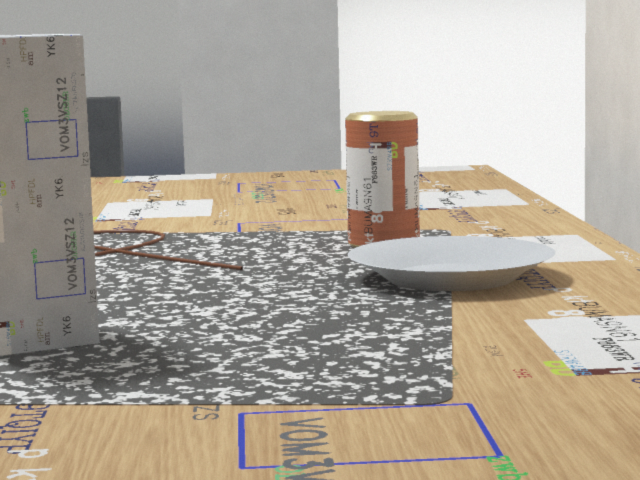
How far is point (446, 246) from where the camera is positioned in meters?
1.17

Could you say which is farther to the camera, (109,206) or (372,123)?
(109,206)

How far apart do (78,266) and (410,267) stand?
1.085 ft

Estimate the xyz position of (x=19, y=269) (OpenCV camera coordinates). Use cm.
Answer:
(-19.2, 1.9, 88.1)

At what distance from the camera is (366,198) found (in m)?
1.23

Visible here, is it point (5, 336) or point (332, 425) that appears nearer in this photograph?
point (332, 425)

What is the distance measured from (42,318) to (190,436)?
222 millimetres

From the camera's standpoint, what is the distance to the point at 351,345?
88.9 cm

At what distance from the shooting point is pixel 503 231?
4.379 feet

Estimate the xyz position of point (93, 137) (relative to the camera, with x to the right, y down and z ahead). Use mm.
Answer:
(-680, -308, 4136)

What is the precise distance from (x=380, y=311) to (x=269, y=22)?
2.49m

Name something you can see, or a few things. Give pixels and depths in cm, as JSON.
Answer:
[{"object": "can", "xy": [382, 176], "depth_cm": 122.2}]

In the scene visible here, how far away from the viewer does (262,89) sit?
342.3cm

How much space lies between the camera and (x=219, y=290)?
107.9 cm

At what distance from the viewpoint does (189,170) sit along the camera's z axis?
3444 mm

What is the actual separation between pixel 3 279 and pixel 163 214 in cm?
63.9

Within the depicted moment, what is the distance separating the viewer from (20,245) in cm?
87.9

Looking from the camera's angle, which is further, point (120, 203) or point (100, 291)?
point (120, 203)
